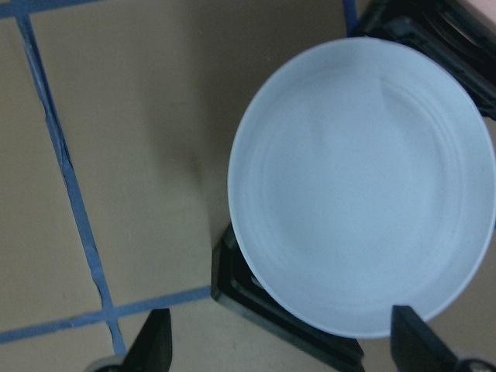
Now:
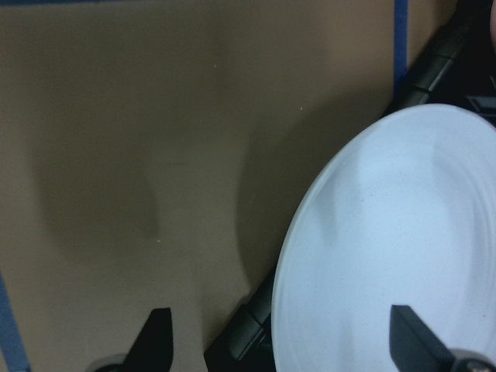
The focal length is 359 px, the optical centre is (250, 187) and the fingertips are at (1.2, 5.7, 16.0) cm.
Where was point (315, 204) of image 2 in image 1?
[260, 122]
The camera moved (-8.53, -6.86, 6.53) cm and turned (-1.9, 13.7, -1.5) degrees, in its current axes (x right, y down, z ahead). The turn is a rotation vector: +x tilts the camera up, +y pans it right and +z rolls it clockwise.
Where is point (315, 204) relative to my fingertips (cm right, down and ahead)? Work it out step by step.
Match in image 1: (260, 122)
Lens distortion: small
Without the rotation = (260, 122) rotated by (1.9, -13.7, 1.5) degrees = (175, 107)
Shift in x = 175 - 315 = -140 px
Pixels from centre = 175 - 250 = -75 px
Depth = (focal length * move right - pixels from centre * move ahead) / shift = (359 * (-8.53) - (-75) * 6.53) / (-140) = (-3062.27 - (-489.75)) / (-140) = -2572.52 / (-140) = 18.4 cm
Right of the camera = (x - centre x) * depth / focal length = (315 - 250) * 18.4 / 359 = 3.3 cm
Down from the camera = (y - centre y) * depth / focal length = (204 - 187) * 18.4 / 359 = 0.9 cm
Offset = (right, down, depth) - fingertips = (3.3, 0.9, 18.4) - (1.2, 5.7, 16.0) = (2.1, -4.8, 2.4) cm
Would the fingertips close on that exact spot? no
